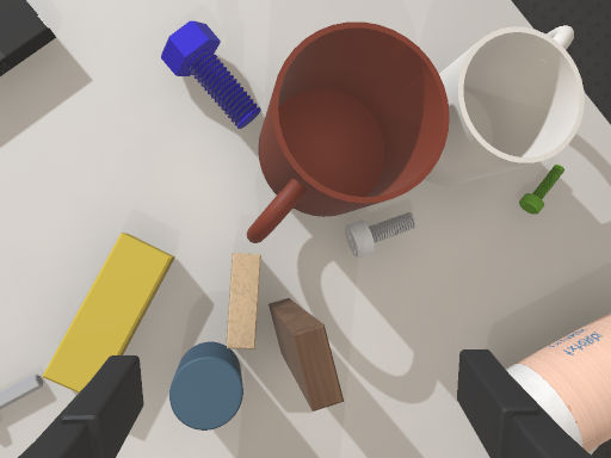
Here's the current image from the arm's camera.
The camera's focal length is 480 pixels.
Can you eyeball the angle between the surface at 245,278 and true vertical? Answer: 90°
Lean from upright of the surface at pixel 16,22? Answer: 82°
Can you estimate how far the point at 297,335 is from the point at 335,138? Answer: 6.4 inches
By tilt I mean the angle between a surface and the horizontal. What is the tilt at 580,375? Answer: 43°
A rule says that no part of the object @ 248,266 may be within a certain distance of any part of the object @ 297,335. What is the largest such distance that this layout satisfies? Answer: 0.4 inches
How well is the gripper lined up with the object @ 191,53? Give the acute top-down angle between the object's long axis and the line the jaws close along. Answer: 50°
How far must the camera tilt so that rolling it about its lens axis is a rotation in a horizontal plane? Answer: 10°
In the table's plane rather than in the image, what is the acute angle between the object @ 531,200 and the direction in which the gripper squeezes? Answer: 48°
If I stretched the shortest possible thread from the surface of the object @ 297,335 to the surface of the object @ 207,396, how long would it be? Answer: 1.1 inches
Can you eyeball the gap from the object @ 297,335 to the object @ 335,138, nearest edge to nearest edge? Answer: 1.6 inches
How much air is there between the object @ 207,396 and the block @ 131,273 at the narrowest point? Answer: 1.3 inches
